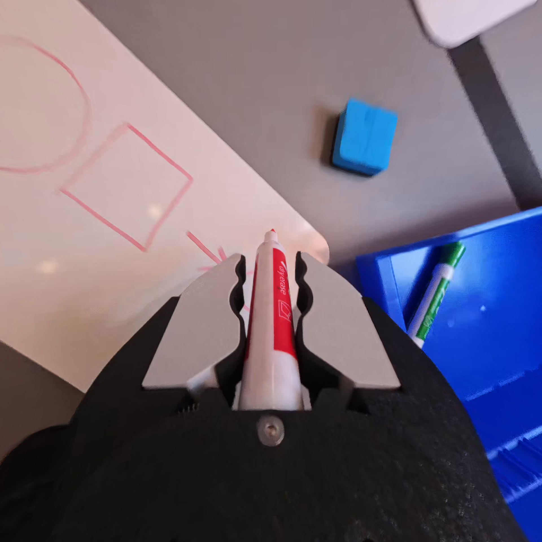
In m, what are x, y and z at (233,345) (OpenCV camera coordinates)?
(-0.012, 0.024, 0.073)

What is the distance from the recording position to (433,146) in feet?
0.77

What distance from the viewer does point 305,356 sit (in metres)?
0.07

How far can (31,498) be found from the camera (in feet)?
0.54

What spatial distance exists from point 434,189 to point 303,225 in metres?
0.15

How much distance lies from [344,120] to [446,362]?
0.27 meters

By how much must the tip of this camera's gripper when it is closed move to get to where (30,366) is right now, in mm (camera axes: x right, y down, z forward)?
(-186, 82, 32)

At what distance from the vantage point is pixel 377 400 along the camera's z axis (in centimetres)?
5.9

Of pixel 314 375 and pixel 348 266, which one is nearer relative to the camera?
pixel 314 375

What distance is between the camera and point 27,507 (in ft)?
0.53

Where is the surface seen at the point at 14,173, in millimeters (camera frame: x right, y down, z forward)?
(-189, -72, 168)

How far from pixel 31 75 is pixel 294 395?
27.4cm

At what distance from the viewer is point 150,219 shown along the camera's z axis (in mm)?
187

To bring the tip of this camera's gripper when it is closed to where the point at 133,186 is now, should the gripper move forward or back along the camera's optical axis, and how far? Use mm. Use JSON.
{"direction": "forward", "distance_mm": 39}

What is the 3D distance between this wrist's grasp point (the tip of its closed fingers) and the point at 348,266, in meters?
0.11

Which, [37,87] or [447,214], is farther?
[447,214]

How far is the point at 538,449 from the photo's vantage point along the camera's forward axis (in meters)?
0.19

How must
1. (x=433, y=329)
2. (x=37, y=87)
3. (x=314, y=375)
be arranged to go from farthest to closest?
(x=433, y=329)
(x=37, y=87)
(x=314, y=375)

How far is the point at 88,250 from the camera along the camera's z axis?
7.07 inches

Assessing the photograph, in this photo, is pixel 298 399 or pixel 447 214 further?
pixel 447 214

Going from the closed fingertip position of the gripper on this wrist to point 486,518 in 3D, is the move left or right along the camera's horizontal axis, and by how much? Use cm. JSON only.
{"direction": "right", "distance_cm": 3.9}

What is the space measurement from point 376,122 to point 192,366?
0.24m

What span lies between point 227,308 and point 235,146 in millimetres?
165

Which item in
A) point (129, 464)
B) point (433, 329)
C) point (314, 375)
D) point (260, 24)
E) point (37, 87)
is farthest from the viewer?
point (433, 329)

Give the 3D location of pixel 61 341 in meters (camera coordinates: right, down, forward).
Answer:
(-0.165, 0.056, 0.179)

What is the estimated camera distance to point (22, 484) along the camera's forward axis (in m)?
0.16

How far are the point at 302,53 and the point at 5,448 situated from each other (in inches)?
16.00
